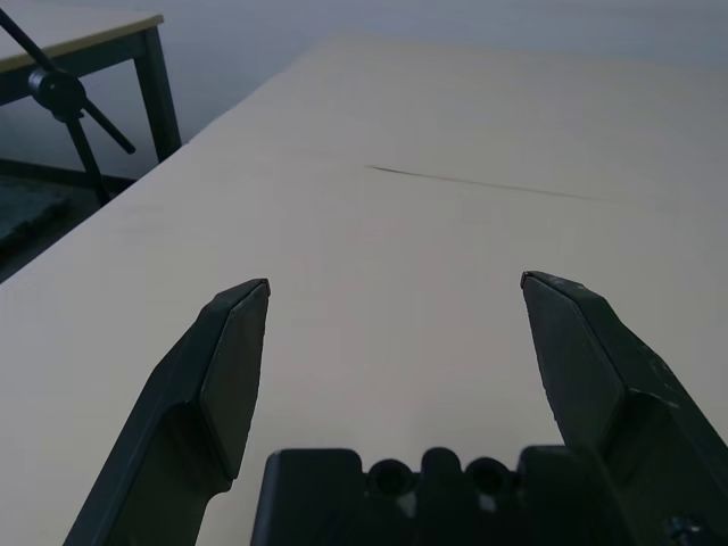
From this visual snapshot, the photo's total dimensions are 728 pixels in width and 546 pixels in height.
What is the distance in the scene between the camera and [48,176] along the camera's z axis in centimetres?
176.5

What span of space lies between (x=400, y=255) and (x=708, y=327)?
0.19 m

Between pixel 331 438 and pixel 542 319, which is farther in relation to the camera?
pixel 331 438

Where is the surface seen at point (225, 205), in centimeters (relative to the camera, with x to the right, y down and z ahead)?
(-10.8, -5.6, 35.0)

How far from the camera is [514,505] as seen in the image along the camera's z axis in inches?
2.32

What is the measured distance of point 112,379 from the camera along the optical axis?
0.21 metres

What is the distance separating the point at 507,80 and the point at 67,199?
171.0cm

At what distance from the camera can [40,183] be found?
70.33 inches

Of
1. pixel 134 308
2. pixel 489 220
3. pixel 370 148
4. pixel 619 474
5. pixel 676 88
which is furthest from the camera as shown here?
pixel 676 88

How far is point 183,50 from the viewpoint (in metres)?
1.33

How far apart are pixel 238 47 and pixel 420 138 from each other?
999 mm

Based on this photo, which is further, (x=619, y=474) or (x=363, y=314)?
(x=363, y=314)

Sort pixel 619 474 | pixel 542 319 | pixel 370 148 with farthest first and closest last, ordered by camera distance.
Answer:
pixel 370 148
pixel 542 319
pixel 619 474

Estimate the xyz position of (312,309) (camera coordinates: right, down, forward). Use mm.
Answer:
(-31, 19, 263)

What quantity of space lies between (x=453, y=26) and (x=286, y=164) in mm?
729

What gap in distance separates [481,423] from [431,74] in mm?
612

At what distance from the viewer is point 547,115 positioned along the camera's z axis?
56.3 cm

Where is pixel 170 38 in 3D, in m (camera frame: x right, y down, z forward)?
(-0.581, -0.711, 1.327)

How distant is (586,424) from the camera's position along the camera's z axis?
0.09m

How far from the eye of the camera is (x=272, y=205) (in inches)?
13.96

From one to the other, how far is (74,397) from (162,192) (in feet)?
0.66

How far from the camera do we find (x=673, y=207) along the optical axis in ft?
1.28
